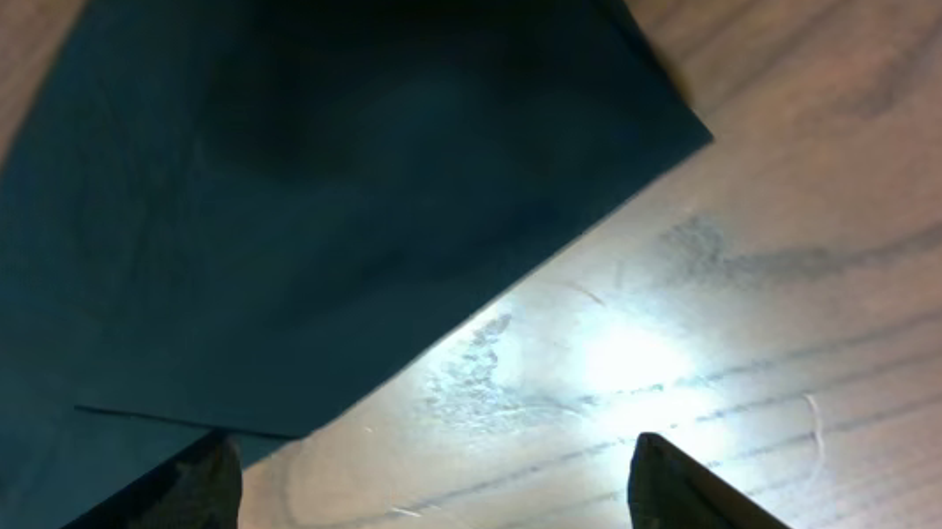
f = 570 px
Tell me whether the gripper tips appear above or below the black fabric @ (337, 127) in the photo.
below

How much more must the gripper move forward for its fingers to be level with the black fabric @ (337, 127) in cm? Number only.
7.6

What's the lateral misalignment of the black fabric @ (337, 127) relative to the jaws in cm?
2.5 to the left

